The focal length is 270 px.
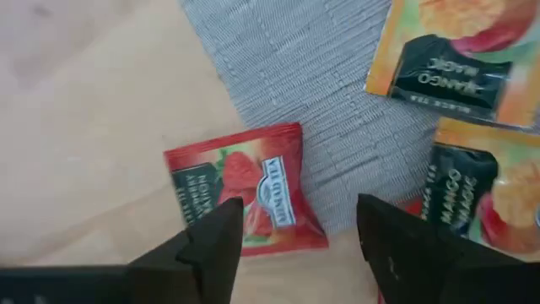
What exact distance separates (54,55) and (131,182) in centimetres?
9.0

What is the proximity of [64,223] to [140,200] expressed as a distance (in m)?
0.06

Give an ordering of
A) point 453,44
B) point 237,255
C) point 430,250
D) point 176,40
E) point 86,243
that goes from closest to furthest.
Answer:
1. point 430,250
2. point 237,255
3. point 453,44
4. point 176,40
5. point 86,243

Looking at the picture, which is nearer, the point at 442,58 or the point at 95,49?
the point at 442,58

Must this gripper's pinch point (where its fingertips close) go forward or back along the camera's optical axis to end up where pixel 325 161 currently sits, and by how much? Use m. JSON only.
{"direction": "forward", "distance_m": 0.035}

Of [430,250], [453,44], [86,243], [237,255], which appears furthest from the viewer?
[86,243]

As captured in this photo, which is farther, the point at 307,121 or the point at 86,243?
the point at 86,243

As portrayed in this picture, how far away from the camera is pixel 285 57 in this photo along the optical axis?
142 mm

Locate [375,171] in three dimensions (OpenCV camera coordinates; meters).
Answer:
(0.053, 0.008, 0.140)

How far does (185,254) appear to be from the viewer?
62mm

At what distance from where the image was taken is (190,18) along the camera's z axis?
0.483ft

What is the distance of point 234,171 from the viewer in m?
0.14

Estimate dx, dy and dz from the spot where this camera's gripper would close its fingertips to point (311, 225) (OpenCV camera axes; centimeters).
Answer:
(1.1, 1.8, 3.4)

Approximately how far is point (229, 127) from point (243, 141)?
0.046 ft

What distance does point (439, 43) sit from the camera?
123mm

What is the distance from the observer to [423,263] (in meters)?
0.07

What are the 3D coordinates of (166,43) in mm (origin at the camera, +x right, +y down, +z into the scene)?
(-59, -62, 151)

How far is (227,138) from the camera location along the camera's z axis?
0.473ft

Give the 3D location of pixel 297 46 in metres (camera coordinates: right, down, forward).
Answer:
(0.013, -0.056, 0.140)

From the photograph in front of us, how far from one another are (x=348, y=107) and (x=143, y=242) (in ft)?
0.47

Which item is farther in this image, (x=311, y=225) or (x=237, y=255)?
(x=311, y=225)

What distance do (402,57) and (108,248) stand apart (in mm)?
202

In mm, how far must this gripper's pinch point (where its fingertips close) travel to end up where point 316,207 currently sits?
41

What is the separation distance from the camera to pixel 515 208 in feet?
0.39

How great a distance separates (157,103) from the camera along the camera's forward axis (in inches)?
6.13

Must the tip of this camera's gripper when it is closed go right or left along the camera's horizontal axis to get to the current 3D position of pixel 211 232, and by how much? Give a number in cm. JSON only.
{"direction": "left", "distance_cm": 2.6}

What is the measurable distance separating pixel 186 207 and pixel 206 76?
0.244 ft
